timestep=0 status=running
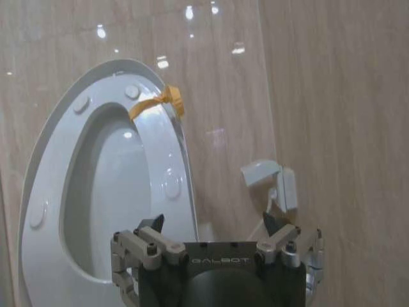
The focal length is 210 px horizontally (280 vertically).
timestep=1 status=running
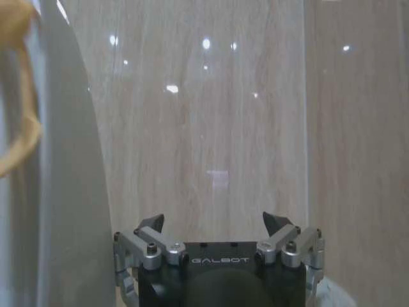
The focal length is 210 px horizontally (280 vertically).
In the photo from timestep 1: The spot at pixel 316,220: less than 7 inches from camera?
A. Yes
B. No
B.
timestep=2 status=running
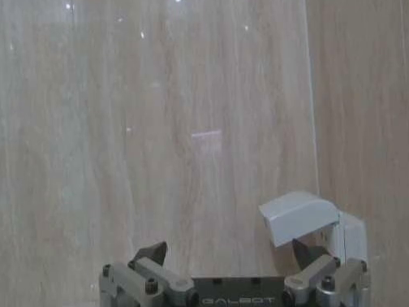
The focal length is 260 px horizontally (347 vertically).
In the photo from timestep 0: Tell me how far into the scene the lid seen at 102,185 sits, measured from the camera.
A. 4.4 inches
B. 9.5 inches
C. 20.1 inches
C.
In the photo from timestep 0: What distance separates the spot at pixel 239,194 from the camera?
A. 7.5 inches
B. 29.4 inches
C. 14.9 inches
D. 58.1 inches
B.
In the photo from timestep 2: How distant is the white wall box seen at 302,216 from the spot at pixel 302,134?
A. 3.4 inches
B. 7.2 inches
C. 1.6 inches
B.
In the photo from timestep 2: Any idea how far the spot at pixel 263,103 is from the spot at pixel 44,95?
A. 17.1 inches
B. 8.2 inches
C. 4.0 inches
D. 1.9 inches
A.
